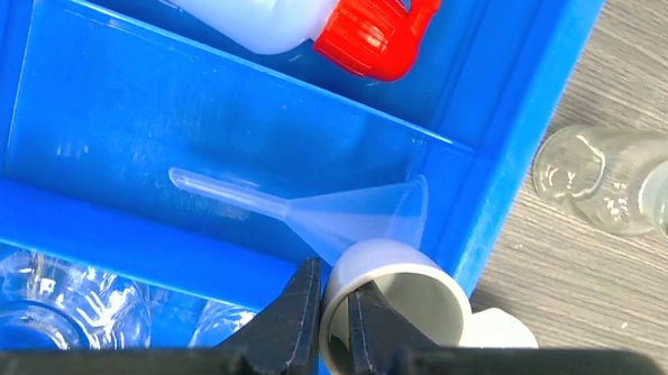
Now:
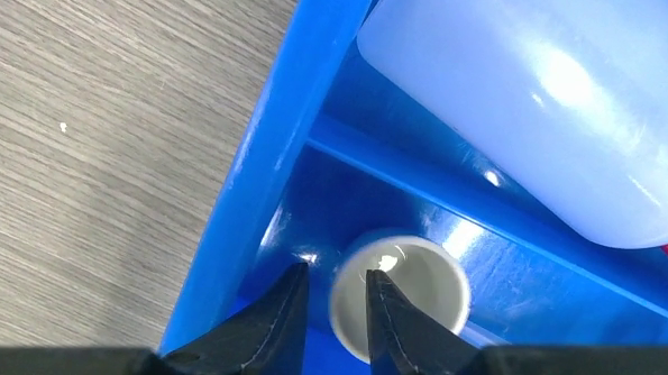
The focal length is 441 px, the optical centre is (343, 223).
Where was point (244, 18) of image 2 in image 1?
out of view
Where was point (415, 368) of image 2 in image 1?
on the gripper
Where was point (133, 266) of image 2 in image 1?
out of view
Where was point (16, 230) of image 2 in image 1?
out of view
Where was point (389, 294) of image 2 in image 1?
on the gripper
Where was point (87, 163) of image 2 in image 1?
out of view
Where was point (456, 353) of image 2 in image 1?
on the gripper
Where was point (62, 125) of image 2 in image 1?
out of view
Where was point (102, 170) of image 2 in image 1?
out of view
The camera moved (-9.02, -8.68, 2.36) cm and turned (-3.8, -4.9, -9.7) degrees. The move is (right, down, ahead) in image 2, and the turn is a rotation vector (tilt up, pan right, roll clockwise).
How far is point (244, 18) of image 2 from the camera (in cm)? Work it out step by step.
Same point in image 1: out of view, so can't triangulate
Depth by eye ≈ 15.0 cm
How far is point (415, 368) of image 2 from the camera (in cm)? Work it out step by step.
Same point in image 1: it moves with the camera, so can't triangulate
Depth by eye ≈ 6.3 cm
